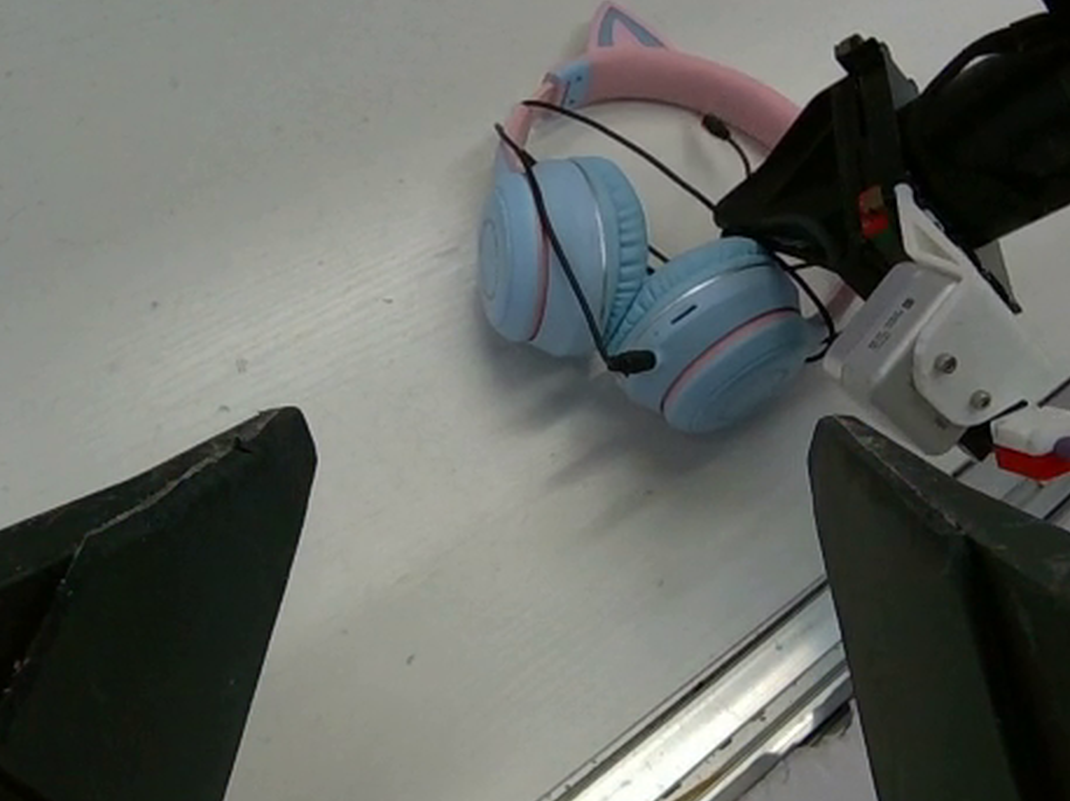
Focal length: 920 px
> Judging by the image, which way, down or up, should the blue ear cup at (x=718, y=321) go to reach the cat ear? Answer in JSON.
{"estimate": "up"}
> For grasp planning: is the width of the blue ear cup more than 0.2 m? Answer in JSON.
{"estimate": false}
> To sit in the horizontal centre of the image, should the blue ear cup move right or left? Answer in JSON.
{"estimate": "left"}
